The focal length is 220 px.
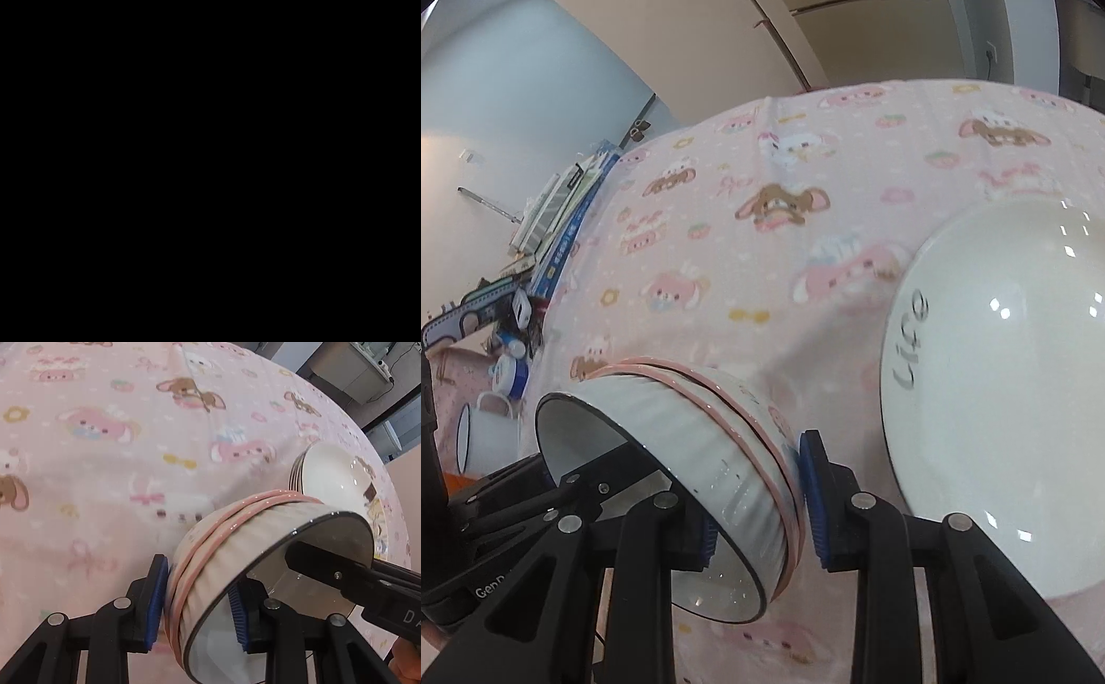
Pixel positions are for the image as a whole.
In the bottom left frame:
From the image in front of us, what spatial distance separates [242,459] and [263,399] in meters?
0.15

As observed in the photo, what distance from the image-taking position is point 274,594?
6.01 inches

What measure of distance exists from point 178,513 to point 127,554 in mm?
58

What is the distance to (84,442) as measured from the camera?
184mm

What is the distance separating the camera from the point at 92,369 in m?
0.21

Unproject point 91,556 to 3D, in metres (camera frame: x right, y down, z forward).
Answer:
(-0.094, 0.036, 0.158)

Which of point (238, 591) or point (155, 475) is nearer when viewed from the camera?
point (238, 591)

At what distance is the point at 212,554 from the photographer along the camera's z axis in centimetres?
8.4

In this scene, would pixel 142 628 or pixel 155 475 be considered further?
pixel 155 475

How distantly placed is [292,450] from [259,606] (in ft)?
0.89

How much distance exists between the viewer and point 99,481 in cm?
17.9

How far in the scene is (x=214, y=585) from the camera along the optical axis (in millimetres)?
73

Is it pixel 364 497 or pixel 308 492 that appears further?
pixel 364 497

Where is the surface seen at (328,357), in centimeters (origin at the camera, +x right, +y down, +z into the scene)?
(85.5, -106.6, 112.9)

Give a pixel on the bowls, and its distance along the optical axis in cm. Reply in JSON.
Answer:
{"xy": [232, 552], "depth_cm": 7.8}

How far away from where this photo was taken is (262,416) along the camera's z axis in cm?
30.1

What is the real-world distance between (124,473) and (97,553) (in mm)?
77

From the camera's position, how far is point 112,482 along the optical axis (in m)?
0.18
